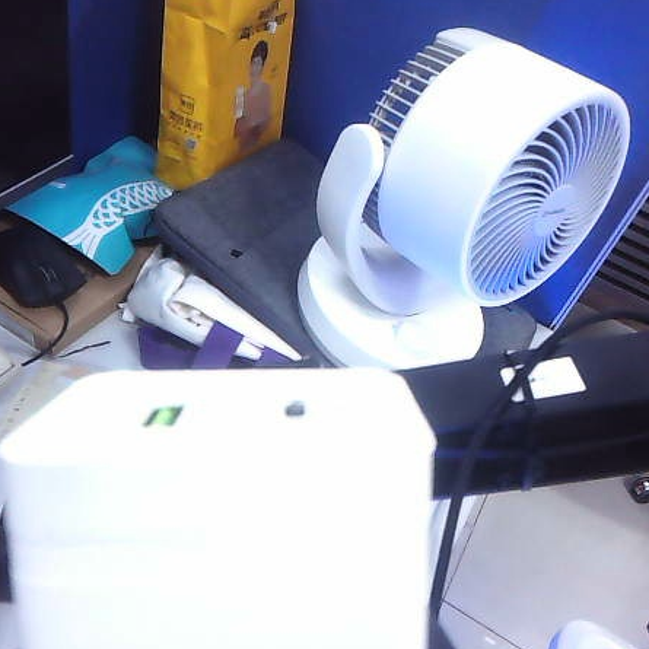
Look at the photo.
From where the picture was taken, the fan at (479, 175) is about 19 in away.
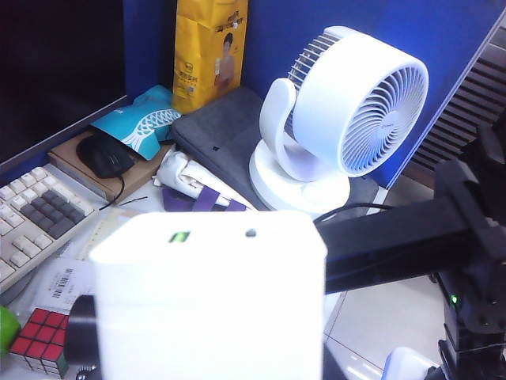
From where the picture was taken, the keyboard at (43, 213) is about 23 in away.
